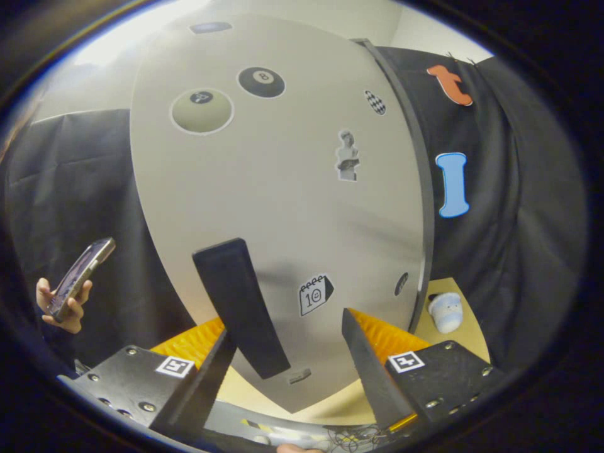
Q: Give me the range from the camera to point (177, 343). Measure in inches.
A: 3.2 inches.
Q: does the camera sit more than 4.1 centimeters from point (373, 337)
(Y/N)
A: Y.
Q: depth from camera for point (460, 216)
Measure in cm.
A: 73.4 centimeters.
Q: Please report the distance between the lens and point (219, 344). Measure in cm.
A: 9.0 centimeters.
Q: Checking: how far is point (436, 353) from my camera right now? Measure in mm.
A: 62 millimeters.
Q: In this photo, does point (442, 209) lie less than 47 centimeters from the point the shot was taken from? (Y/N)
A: N.
